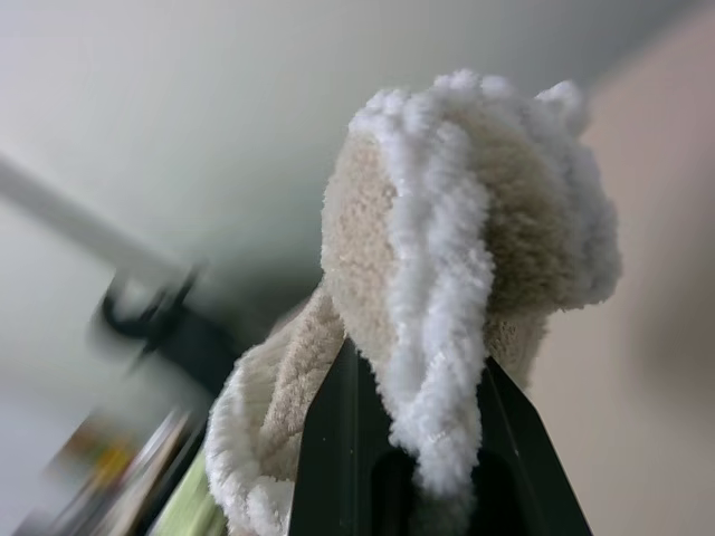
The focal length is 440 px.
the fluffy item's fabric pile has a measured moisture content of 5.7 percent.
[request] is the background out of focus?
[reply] yes, the background is quite blurry.
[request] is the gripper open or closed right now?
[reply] it looks closed on the thing it's holding.
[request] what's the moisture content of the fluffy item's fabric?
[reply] its moisture content is 5.7 percent.
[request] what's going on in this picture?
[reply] a black gripper is holding up a fluffy white and beige item, with a blurry pale room and some colorful things behind it.
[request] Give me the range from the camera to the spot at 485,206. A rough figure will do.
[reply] 0.06 m
